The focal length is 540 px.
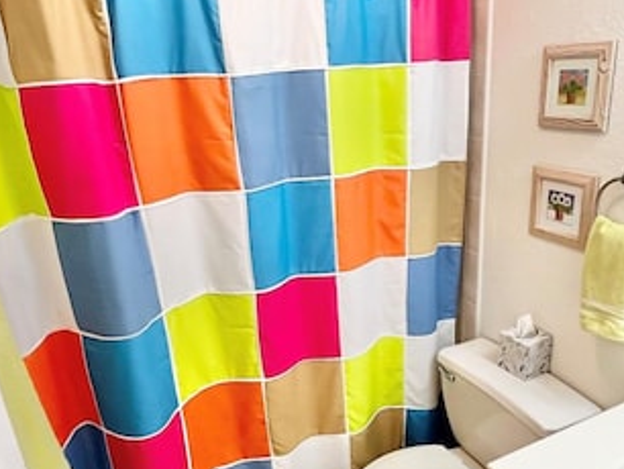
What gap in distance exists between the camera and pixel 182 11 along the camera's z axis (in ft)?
4.08

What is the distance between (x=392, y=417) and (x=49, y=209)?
48.3 inches

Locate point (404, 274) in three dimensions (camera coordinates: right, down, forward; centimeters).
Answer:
(29, 13, 166)

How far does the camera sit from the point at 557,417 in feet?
4.27

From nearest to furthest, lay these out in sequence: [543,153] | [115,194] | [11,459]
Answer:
1. [11,459]
2. [115,194]
3. [543,153]

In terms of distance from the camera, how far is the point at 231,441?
1.57m

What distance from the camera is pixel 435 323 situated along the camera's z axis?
172cm

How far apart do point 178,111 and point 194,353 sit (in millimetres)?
636

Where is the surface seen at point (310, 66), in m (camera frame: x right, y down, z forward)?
(0.00, -0.42, 1.40)

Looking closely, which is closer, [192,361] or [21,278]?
[21,278]

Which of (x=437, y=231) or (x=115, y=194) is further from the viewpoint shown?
(x=437, y=231)

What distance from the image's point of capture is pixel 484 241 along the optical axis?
66.0 inches

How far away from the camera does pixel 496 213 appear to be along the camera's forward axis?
5.30 ft

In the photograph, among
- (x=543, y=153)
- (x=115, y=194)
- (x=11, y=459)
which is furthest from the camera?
(x=543, y=153)

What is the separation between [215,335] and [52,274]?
0.44 metres

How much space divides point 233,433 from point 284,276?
0.50 meters

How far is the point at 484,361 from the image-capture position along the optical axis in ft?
5.21

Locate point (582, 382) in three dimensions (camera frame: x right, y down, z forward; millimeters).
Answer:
(735, 405, 1398)

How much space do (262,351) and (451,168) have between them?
0.79 metres

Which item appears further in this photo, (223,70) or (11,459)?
(223,70)

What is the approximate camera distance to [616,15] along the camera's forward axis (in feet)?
3.89

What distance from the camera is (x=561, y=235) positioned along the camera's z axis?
4.58 ft

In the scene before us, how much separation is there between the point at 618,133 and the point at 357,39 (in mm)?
681
